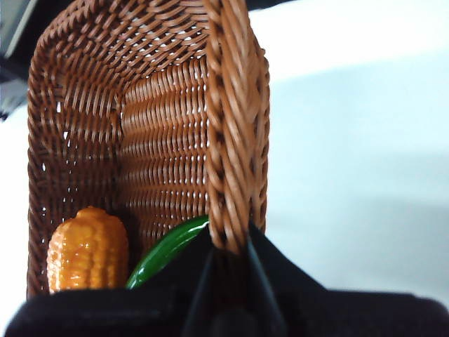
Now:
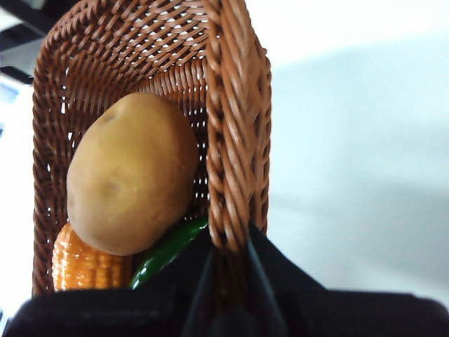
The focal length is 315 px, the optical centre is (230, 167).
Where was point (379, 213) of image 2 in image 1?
[304, 222]
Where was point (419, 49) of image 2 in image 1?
[336, 91]
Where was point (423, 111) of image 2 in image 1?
[337, 141]
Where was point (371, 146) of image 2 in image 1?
[299, 168]
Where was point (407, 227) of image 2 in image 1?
[324, 232]
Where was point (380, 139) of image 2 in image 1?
[306, 162]
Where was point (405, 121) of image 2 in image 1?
[324, 148]
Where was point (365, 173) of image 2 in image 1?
[294, 190]
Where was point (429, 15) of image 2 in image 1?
[344, 64]
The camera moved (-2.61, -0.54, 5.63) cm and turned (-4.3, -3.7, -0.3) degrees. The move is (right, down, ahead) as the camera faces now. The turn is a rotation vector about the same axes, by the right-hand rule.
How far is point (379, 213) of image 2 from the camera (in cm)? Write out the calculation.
In image 1: (304, 222)
Lens distortion: small
Corrected for the turn = (304, 222) rotated by (4.3, 3.7, 0.3) degrees = (325, 199)
Parallax in x = 325 − 379 = -54 px
Pixels from centre = 325 − 230 = 95 px
Depth = (focal length × move right − pixels from centre × move ahead) / parallax = (315 × (-2.61) − 95 × 5.63) / (-54) = (-822.15 − 534.85) / (-54) = -1357 / (-54) = 25.1 cm
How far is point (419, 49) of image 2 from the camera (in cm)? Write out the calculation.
In image 1: (336, 91)
Lens distortion: small
Corrected for the turn = (336, 91) rotated by (4.3, 3.7, 0.3) degrees = (362, 64)
Parallax in x = 362 − 419 = -57 px
Pixels from centre = 362 − 230 = 132 px
Depth = (focal length × move right − pixels from centre × move ahead) / parallax = (315 × (-2.61) − 132 × 5.63) / (-57) = (-822.15 − 743.16) / (-57) = -1565.31 / (-57) = 27.5 cm
